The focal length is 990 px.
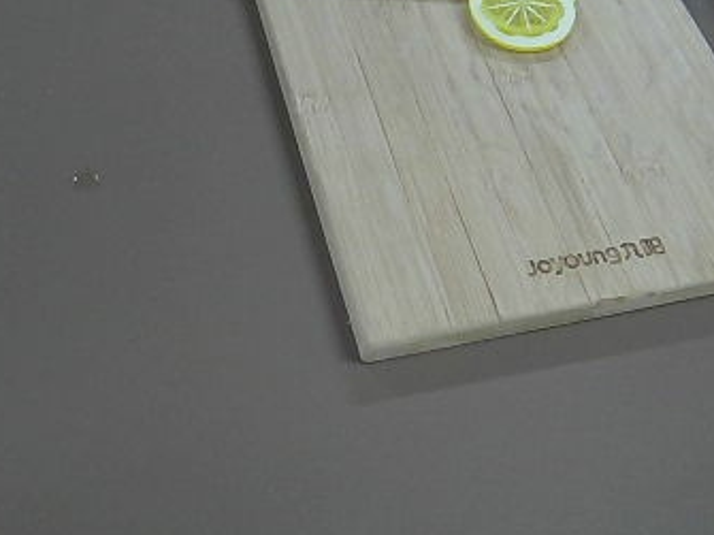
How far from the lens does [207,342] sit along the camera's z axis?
44.8cm

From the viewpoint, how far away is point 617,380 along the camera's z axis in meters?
0.454

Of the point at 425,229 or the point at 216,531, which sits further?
the point at 425,229

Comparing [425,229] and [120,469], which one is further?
[425,229]

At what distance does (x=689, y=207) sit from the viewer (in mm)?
493

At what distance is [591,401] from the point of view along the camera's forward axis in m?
0.447

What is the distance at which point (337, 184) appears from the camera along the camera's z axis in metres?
0.484

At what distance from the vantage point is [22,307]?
1.479ft

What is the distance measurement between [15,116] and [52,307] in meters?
0.120

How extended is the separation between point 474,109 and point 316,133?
85 mm

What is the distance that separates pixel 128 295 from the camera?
0.459 m

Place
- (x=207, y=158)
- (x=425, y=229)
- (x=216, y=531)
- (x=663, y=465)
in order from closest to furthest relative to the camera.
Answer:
1. (x=216, y=531)
2. (x=663, y=465)
3. (x=425, y=229)
4. (x=207, y=158)

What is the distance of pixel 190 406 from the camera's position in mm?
431

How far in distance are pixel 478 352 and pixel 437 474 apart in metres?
0.064

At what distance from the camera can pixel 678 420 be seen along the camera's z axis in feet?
1.461

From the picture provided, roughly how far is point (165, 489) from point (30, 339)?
0.314ft

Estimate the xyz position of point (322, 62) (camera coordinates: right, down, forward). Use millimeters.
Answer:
(-18, -109, 528)

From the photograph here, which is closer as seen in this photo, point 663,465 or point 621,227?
point 663,465

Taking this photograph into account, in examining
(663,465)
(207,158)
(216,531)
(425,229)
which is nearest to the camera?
(216,531)

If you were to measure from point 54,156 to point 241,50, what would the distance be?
0.121 m

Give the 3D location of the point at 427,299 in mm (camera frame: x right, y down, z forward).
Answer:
(32, 15, 452)

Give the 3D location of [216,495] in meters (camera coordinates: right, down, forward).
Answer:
(-0.059, 0.095, 0.409)

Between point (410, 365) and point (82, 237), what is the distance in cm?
17.0
